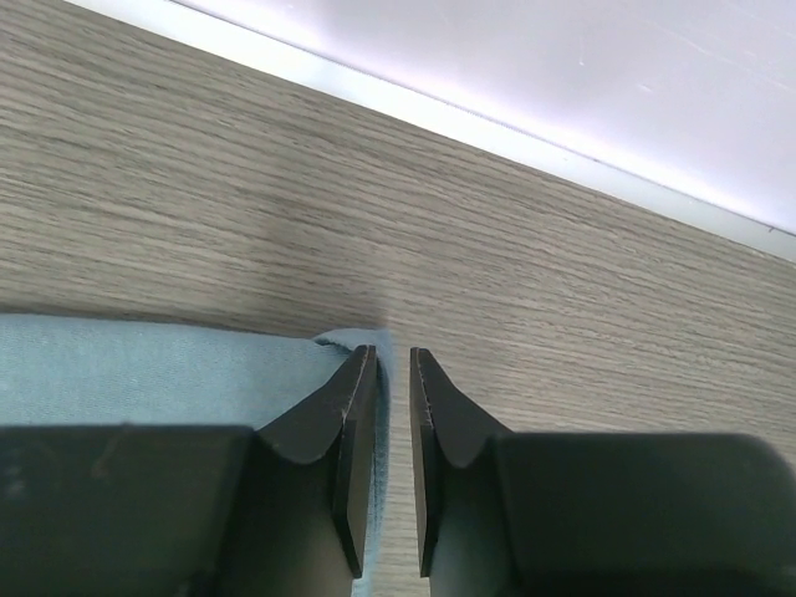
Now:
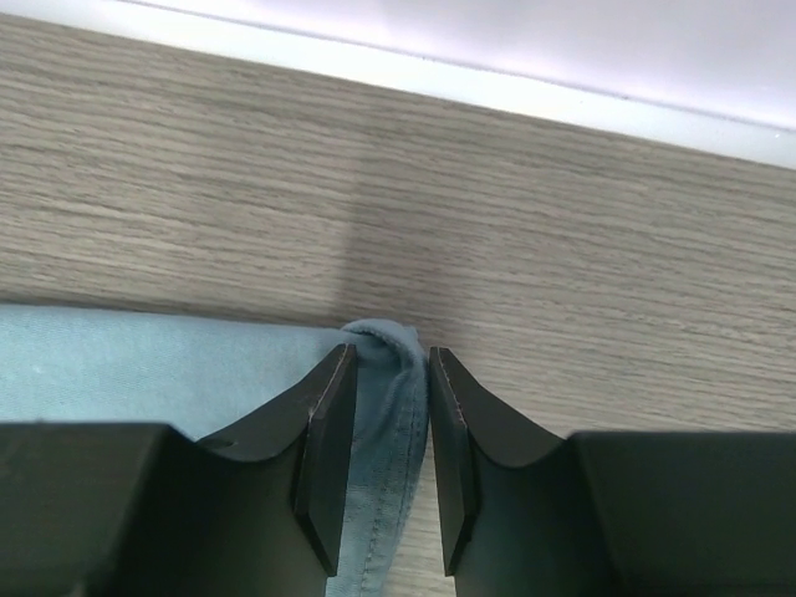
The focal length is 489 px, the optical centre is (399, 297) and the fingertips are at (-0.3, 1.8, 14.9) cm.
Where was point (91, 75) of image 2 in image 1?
[147, 77]
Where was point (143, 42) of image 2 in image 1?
[206, 53]
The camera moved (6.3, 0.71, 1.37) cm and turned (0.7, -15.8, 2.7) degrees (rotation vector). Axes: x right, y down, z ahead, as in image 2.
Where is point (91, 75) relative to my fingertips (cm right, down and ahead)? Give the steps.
Same point in image 1: (147, 77)
Lens distortion: small
Without the rotation = (147, 77) rotated by (-0.7, 15.8, -2.7) degrees = (292, 113)
Shift in x = 292 − 91 = 201 px
Pixels from centre = 292 − 399 = -107 px
Depth = (focal length × move right − pixels from centre × move ahead) ÷ shift = (489 × 6.3 − (-107) × 1.37) ÷ 201 = (3080.7 − (-146.59)) ÷ 201 = 3227.29 ÷ 201 = 16.1 cm
Right of the camera ≈ -10.3 cm
Down from the camera ≈ -7.4 cm
Offset = (right, down, depth) − fingertips = (-10.3, -7.4, 16.1) − (-0.3, 1.8, 14.9) = (-10.0, -9.2, 1.2) cm
Would the fingertips close on that exact spot? no
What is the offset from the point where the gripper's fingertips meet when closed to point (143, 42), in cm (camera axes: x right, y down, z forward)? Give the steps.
Same point in image 1: (206, 53)
Lens distortion: small
Without the rotation = (206, 53) rotated by (-0.7, 15.8, -2.7) degrees = (340, 82)
Shift in x = 340 − 143 = 197 px
Pixels from centre = 340 − 399 = -59 px
Depth = (focal length × move right − pixels from centre × move ahead) ÷ shift = (489 × 6.3 − (-59) × 1.37) ÷ 197 = (3080.7 − (-80.83)) ÷ 197 = 3161.53 ÷ 197 = 16.0 cm
Right of the camera ≈ -8.5 cm
Down from the camera ≈ -8.5 cm
Offset = (right, down, depth) − fingertips = (-8.5, -8.5, 16.0) − (-0.3, 1.8, 14.9) = (-8.2, -10.3, 1.1) cm
Would the fingertips close on that exact spot? no
